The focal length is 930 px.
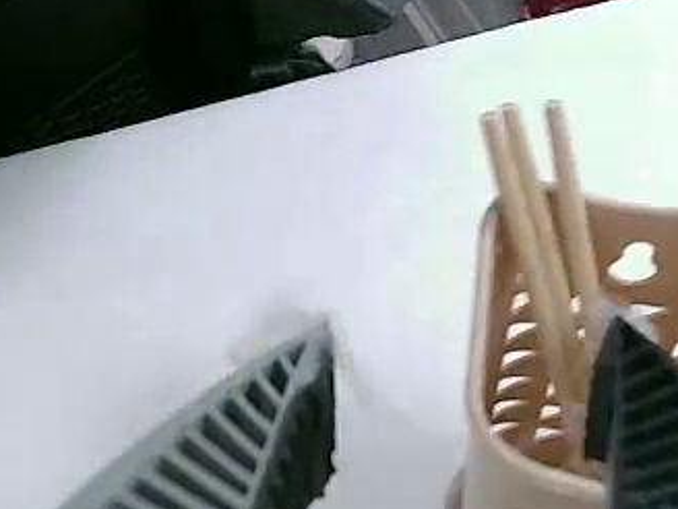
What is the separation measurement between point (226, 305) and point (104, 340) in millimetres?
51

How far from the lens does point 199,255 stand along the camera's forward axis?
0.420 meters

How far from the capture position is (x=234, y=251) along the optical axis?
1.377ft

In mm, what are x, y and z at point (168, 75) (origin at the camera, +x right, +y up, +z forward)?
(-111, 116, 605)

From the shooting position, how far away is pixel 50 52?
20.82 inches

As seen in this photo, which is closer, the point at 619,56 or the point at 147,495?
the point at 147,495

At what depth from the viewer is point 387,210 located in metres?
0.429

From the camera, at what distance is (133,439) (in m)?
0.367

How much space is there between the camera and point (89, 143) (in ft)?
1.533

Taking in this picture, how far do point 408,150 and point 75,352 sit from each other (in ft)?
0.574

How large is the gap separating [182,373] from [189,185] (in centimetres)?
10.2

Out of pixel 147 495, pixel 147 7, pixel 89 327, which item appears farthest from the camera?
pixel 147 7

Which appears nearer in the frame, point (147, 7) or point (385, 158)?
point (385, 158)

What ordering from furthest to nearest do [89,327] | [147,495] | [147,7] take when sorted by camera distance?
[147,7] → [89,327] → [147,495]

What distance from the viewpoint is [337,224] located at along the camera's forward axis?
42.6cm

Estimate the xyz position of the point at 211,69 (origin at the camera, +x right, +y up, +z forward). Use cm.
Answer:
(-8.4, 12.2, 61.2)

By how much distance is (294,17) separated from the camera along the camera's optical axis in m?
0.585

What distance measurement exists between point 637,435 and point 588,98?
0.362 meters

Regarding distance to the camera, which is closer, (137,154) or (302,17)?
(137,154)

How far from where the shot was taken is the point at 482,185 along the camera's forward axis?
16.94 inches

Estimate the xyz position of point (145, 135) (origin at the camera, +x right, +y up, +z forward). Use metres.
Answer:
(-0.096, 0.059, 0.468)

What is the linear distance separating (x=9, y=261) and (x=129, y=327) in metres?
0.070

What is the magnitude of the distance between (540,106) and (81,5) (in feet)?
0.829
